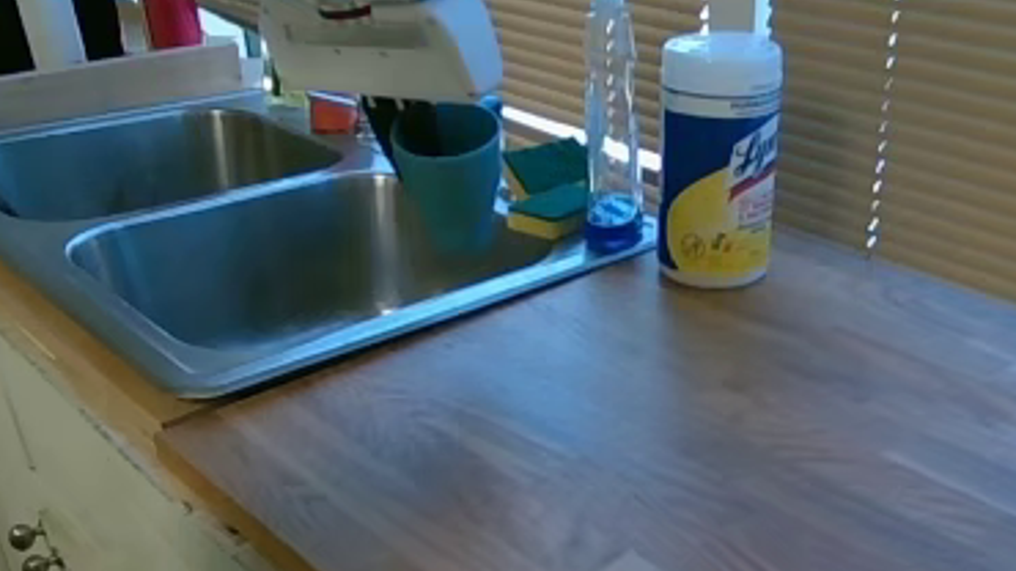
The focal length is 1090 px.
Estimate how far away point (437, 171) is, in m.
0.87
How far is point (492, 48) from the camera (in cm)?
76.8
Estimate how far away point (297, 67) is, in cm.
83.9
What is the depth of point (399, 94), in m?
0.81
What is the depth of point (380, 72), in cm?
79.8
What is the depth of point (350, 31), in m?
0.79
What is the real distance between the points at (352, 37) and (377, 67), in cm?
2.7
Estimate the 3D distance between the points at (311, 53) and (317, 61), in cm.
0.7
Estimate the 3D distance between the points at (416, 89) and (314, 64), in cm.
9.7
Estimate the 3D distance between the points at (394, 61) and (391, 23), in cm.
2.8
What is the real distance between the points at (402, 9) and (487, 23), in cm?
6.0
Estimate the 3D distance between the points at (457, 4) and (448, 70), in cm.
4.5
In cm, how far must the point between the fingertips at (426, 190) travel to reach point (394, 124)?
6.3
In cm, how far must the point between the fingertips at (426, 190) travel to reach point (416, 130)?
6.5
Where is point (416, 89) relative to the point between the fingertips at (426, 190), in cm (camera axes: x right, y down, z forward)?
1.0, -5.2, -9.6
